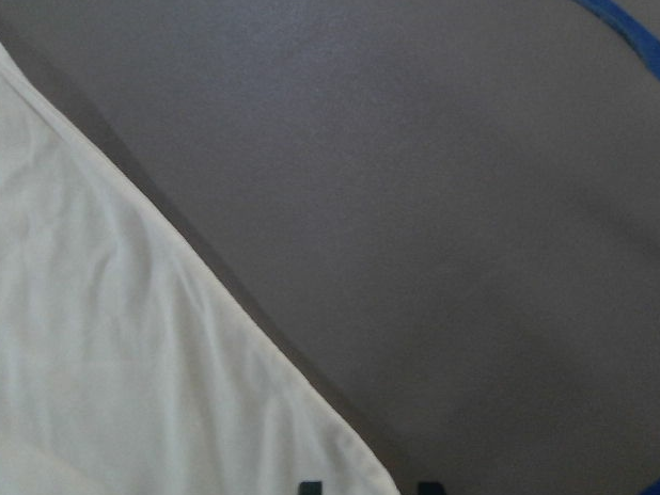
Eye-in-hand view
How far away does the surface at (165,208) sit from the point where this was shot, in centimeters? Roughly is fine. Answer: Maybe 19 cm.
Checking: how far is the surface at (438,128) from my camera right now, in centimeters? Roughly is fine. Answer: Roughly 17 cm.
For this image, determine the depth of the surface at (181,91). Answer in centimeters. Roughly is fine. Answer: About 20 cm.
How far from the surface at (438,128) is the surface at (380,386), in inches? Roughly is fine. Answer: Best guess: 4 in.
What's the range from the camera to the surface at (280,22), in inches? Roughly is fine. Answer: Looks like 8 in.
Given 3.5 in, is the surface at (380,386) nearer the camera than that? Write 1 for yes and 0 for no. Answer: 0
